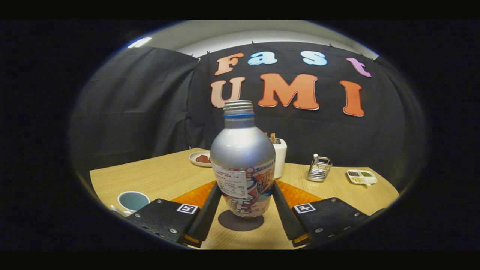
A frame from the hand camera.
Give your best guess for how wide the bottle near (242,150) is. Something like 0.060 m.
